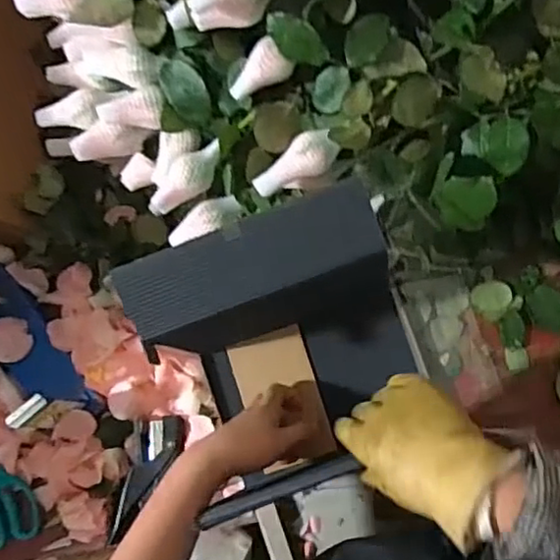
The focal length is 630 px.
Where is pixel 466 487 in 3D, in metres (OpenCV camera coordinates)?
(0.125, 0.140, 0.392)

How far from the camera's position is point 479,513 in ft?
1.267

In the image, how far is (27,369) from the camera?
0.722 m

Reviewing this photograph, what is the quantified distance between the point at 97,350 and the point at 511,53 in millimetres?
502

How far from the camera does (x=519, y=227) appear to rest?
0.657 m

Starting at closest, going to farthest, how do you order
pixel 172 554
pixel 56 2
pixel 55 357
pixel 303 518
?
pixel 172 554 → pixel 56 2 → pixel 303 518 → pixel 55 357

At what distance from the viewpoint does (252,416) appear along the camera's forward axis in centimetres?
56.8

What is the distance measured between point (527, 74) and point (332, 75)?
16.7 centimetres

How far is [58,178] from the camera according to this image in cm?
76.1

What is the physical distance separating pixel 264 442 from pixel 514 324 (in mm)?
296

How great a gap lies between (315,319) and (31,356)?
30.9cm

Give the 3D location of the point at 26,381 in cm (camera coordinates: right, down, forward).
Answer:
(-26.7, 11.5, 71.9)

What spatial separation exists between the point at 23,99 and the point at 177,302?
0.460 metres

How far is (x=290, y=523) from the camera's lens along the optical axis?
65.2 centimetres

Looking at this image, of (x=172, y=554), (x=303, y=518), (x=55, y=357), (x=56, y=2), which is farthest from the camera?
(x=55, y=357)

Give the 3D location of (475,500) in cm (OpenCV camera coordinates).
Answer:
(13.0, 14.7, 38.8)

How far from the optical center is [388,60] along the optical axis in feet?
1.727

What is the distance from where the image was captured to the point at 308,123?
0.580 meters

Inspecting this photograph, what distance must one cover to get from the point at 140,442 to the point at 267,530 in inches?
6.55

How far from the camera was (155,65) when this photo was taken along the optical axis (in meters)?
0.604

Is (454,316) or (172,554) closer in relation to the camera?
(172,554)

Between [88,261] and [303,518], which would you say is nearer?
[303,518]

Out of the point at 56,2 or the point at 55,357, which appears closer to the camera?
the point at 56,2
